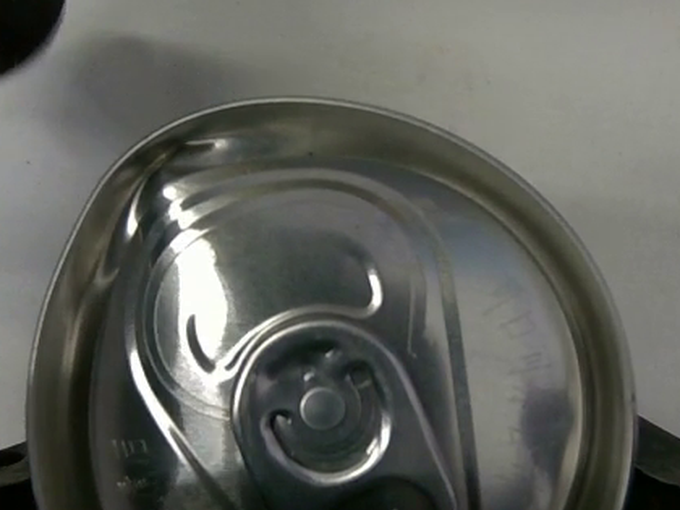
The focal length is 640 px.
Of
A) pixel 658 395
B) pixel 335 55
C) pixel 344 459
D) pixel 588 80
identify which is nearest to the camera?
pixel 344 459

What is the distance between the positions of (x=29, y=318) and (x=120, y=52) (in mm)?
104

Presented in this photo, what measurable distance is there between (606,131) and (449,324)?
15.6 cm

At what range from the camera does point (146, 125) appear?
0.240 meters

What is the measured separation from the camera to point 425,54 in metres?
0.225

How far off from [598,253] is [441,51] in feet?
0.295

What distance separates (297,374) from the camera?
0.077 metres

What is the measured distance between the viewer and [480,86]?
8.59 inches

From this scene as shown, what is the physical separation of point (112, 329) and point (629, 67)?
194mm

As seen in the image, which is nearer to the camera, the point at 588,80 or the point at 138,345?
the point at 138,345

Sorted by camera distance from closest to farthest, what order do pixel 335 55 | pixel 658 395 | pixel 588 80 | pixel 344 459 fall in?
pixel 344 459 < pixel 658 395 < pixel 588 80 < pixel 335 55

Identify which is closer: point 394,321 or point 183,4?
point 394,321

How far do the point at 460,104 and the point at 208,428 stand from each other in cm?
16.9

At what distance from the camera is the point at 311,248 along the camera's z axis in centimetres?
8.1

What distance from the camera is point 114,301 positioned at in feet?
0.274

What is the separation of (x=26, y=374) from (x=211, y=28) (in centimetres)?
14.0

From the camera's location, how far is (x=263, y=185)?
8.5cm

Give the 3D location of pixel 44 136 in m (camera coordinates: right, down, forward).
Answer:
(-0.109, -0.044, 0.248)

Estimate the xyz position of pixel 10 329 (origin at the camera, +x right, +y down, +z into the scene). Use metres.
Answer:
(-0.114, 0.026, 0.231)

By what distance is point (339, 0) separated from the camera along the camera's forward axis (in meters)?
0.238

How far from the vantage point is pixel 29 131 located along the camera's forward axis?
9.82 inches

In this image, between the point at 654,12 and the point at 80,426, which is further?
the point at 654,12

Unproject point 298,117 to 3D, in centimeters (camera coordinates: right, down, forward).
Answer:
(-0.5, -1.9, 8.8)
